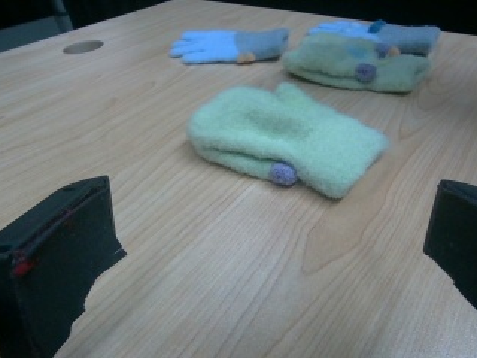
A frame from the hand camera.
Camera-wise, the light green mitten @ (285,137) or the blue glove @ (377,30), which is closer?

light green mitten

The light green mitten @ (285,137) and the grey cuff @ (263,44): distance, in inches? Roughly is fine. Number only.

7

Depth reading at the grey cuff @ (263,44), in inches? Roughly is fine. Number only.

13

